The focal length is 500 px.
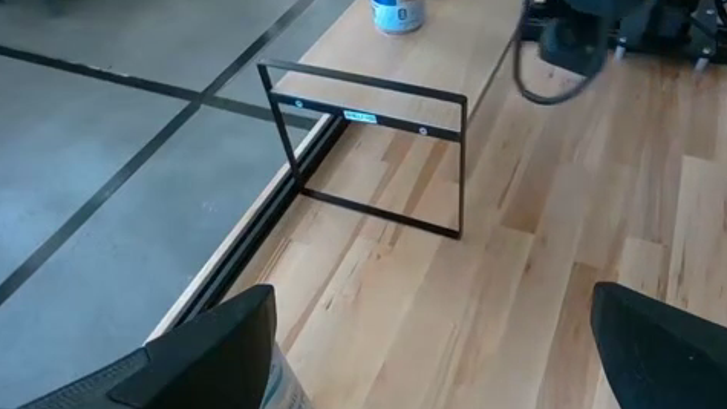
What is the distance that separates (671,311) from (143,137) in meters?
2.328

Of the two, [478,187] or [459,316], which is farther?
[478,187]

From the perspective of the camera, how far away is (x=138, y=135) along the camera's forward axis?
2181mm

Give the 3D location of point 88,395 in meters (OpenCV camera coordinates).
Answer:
(-0.035, 0.024, 0.063)

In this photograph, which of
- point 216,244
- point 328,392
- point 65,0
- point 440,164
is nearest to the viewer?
point 328,392

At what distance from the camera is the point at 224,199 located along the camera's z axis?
185.0cm

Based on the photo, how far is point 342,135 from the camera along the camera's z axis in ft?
2.167

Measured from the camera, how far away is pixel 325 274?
516mm

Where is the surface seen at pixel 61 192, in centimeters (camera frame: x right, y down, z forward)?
(-117.5, -4.6, 199.2)

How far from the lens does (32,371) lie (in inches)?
57.88

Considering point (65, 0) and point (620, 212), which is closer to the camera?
point (620, 212)

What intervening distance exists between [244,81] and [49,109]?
919 mm

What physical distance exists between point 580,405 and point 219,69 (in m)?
2.391

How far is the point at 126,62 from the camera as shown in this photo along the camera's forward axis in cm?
261.8

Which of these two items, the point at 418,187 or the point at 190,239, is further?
the point at 190,239

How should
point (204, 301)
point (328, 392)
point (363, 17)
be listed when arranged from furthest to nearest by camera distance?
point (363, 17) → point (204, 301) → point (328, 392)

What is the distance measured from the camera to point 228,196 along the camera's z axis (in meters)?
1.854

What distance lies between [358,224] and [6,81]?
9.223ft

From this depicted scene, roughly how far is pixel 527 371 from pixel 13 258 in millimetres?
1941

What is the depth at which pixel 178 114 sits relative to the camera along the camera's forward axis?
2254mm

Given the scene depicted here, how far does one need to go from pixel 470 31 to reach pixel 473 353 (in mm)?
325

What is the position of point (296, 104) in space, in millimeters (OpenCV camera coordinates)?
(-63, -93, 474)

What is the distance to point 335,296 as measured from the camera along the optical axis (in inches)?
19.55
